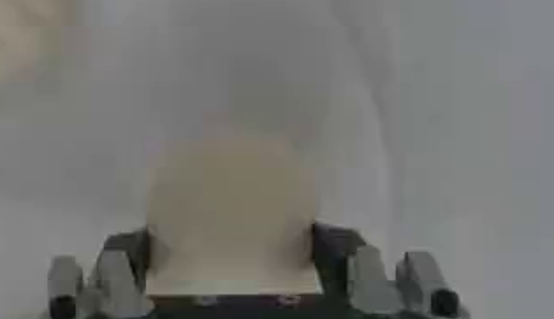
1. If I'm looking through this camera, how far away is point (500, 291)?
347 mm
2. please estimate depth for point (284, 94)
260 mm
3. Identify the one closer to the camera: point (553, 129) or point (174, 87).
point (174, 87)
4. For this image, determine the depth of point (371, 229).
283 mm
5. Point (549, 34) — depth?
340 mm
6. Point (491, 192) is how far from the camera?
337 mm
